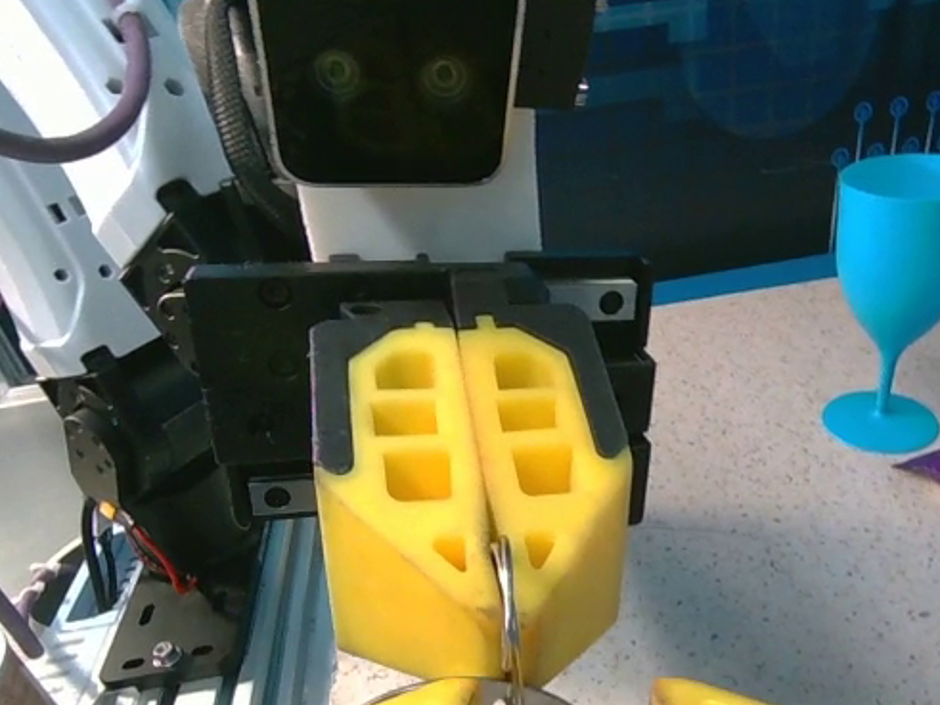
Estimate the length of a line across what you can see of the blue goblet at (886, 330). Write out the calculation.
Physical size ≈ 18.3 cm
Edges: (861, 447), (926, 153)
Size in pixels = sqrt((926 - 861)^2 + (447 - 153)^2) = 301 px
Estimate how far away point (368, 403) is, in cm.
12.3
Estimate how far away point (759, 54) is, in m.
0.660
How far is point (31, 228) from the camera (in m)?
0.319
